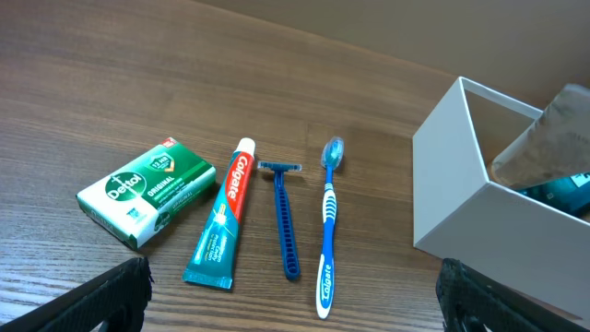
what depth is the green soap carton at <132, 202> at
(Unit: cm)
21.3
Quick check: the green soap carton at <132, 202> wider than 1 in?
yes
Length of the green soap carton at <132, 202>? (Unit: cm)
8.6
